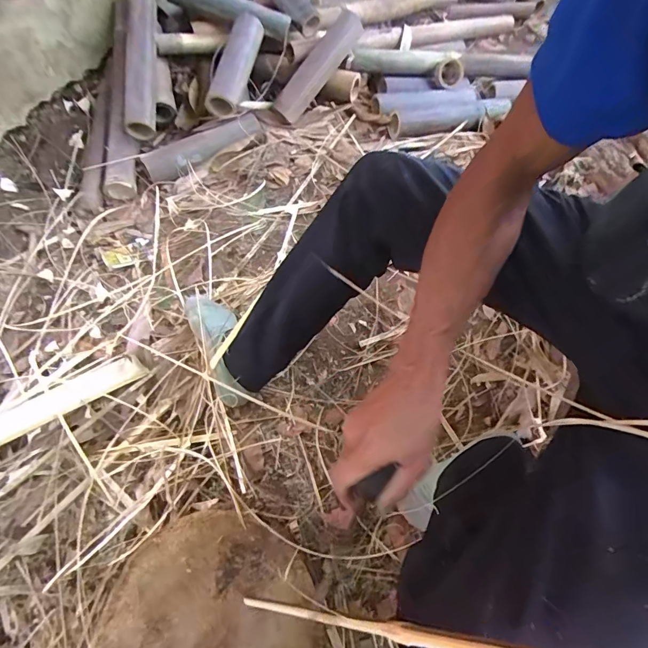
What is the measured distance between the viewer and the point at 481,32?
1456mm

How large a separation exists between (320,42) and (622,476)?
124.7 cm

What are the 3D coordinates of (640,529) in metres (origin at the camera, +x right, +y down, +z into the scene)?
(0.226, 0.147, 0.290)

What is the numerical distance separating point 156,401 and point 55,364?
0.210 metres

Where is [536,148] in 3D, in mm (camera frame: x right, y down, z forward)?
(173, -143, 330)

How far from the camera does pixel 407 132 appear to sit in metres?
1.139

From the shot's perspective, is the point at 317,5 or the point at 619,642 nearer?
the point at 619,642

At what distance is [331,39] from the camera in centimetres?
113.3

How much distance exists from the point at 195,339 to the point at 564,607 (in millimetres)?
689

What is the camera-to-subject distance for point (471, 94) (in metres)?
1.183

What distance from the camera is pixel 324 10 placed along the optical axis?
3.973ft

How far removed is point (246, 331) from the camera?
70.0 centimetres

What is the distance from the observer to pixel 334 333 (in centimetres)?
84.8

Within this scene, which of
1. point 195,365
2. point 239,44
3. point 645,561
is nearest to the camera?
point 645,561

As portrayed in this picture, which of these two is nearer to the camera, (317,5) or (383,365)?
(383,365)

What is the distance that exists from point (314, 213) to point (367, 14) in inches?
29.56

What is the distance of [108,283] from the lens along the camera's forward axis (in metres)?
0.876

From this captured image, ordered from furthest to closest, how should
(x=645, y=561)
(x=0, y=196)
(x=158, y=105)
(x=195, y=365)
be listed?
(x=158, y=105) > (x=0, y=196) > (x=195, y=365) > (x=645, y=561)

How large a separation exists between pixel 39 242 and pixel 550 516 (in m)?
1.063

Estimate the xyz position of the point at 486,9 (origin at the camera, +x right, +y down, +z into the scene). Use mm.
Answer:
(593, -1146, 1481)

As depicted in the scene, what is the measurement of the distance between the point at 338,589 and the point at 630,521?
480 mm

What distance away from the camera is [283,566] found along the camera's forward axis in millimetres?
504

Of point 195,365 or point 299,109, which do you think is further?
point 299,109
